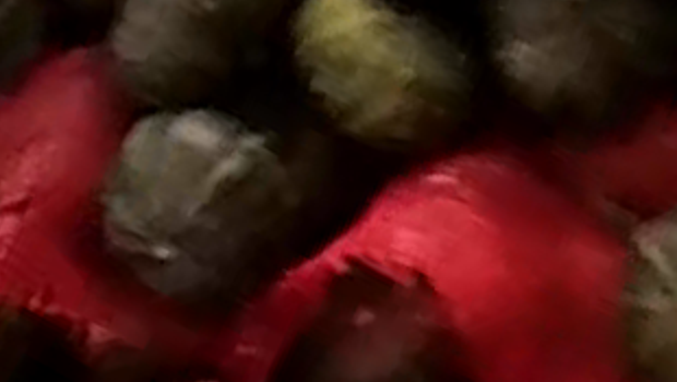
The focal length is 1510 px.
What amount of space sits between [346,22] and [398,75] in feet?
0.119

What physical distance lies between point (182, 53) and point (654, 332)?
0.245 meters

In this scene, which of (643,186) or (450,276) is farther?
(643,186)

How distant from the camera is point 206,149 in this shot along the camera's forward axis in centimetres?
66.2

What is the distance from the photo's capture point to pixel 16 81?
2.307ft

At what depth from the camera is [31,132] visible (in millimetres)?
698

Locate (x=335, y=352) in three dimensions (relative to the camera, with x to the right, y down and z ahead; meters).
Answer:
(-0.001, 0.076, 0.721)

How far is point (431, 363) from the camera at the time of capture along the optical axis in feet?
2.406

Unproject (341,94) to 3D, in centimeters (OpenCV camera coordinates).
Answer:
(0.2, -4.3, 67.7)

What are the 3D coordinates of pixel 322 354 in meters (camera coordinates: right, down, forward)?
(-0.007, 0.077, 0.719)

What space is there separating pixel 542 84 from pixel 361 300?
0.438ft

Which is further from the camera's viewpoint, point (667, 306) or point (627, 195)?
point (627, 195)

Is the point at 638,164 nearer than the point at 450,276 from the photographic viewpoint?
No

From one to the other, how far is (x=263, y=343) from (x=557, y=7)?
0.203 metres

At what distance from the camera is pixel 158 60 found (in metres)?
0.686

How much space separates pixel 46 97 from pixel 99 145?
33 millimetres

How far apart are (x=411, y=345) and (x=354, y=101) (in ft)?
0.424

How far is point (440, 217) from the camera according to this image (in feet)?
2.169

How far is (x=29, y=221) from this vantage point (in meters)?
0.692

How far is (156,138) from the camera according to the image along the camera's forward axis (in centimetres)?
66.9

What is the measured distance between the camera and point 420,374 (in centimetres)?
73.6
